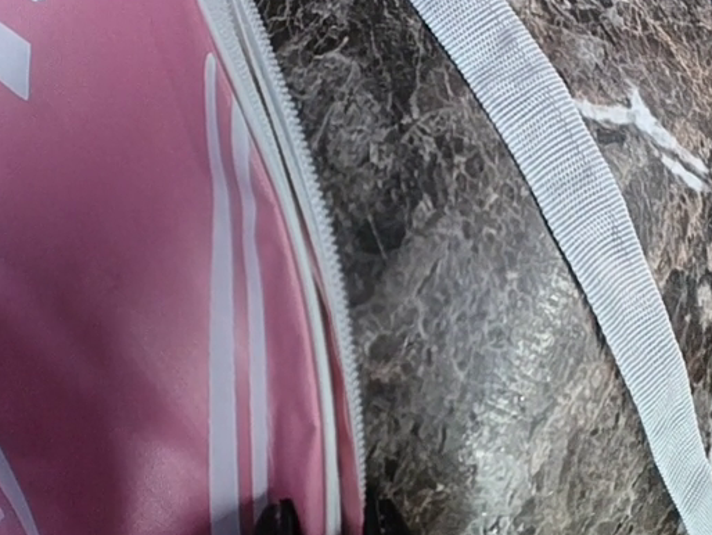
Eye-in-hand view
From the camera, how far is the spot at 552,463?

about 9.7 centimeters

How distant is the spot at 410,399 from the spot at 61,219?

about 8.5 centimeters

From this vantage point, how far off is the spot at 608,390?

about 9.7 centimeters

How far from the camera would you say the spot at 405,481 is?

about 9.6 centimeters

